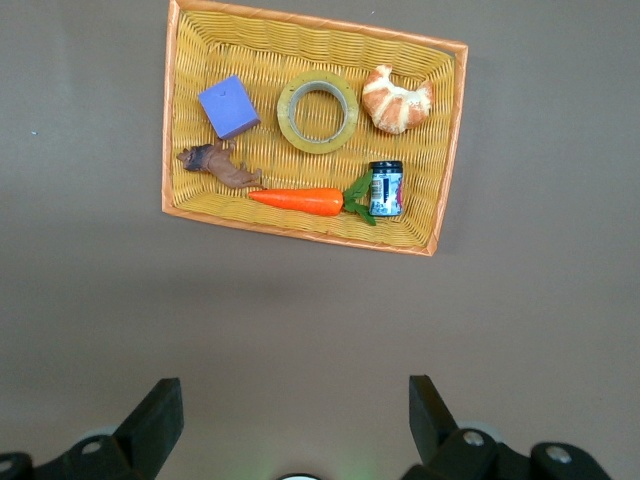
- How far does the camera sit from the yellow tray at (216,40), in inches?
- 21.6 inches, roughly.
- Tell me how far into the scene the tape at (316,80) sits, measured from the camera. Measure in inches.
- Roughly 20.7 inches from the viewpoint.
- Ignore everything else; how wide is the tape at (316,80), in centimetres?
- Best guess: 11.2 centimetres.
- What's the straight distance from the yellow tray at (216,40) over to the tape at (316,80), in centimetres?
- Close to 16.1 centimetres.
